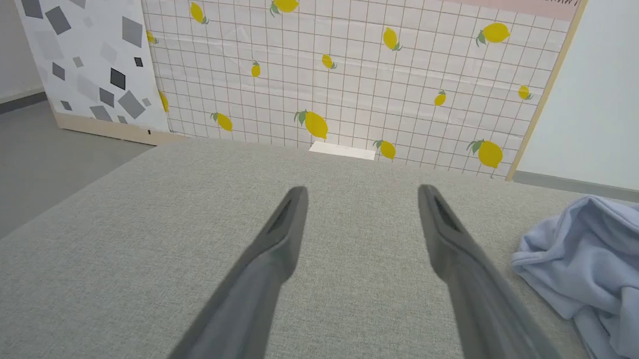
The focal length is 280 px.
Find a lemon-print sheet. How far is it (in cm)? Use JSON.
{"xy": [401, 76], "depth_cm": 82.2}
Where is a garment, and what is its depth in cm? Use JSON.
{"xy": [620, 262], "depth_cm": 20.1}
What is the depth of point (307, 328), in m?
0.201
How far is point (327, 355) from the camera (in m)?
0.187
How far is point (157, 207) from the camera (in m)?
0.299
